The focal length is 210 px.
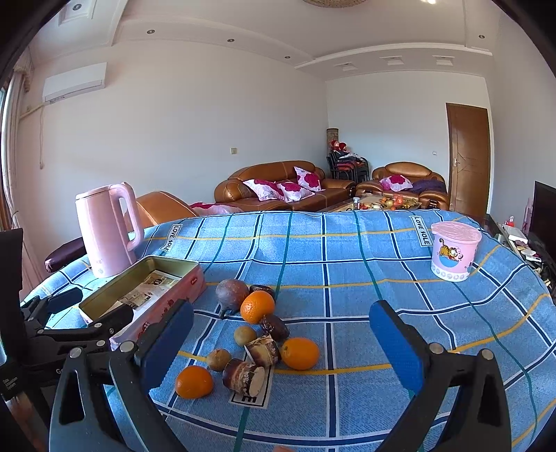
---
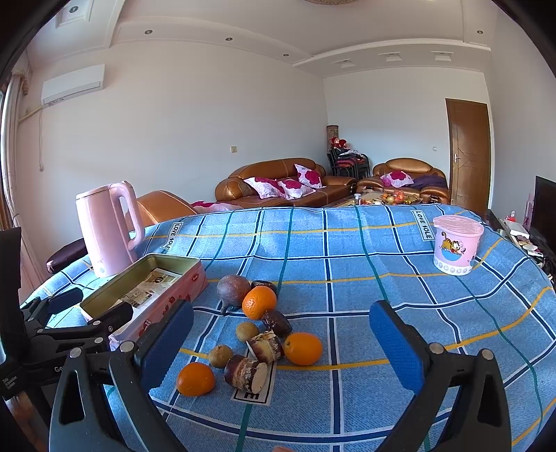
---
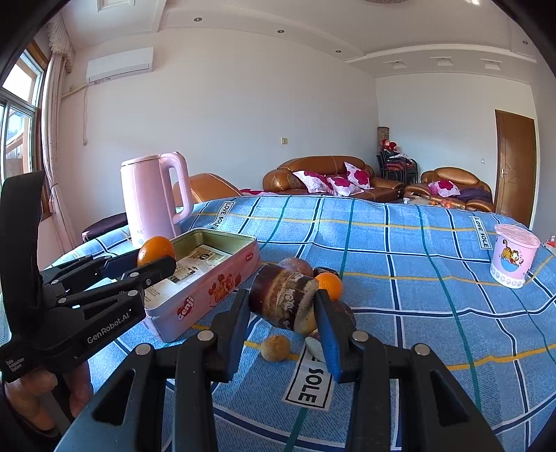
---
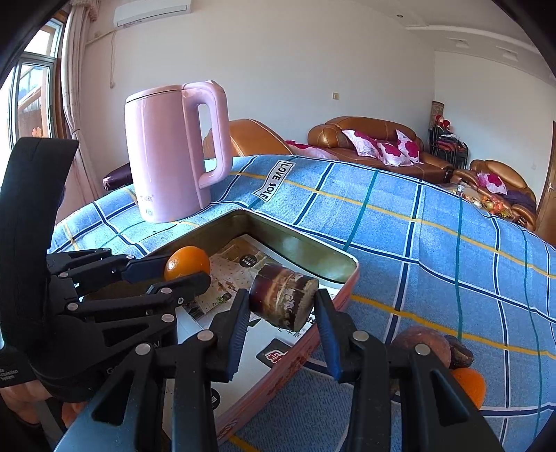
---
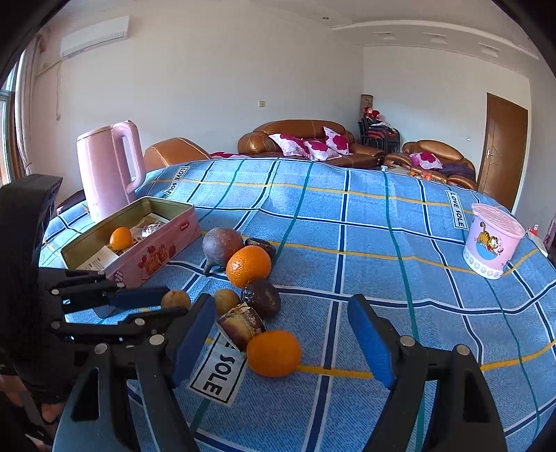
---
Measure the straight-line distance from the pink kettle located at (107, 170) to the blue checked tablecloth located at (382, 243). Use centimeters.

about 54.8cm

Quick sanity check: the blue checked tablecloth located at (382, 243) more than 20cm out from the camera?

yes

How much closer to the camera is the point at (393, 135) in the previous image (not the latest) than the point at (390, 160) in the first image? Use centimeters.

115.5cm

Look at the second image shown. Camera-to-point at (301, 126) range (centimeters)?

about 350.2cm

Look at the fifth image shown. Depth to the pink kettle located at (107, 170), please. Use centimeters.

about 33.6cm

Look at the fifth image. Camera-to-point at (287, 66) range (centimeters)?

about 229.2cm

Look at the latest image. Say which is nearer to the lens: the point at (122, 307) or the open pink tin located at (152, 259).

the point at (122, 307)

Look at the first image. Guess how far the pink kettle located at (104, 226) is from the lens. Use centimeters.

about 37.5cm

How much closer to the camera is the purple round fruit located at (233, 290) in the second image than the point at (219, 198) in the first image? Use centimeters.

225.7cm

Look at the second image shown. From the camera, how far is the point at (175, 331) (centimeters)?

about 8.4cm

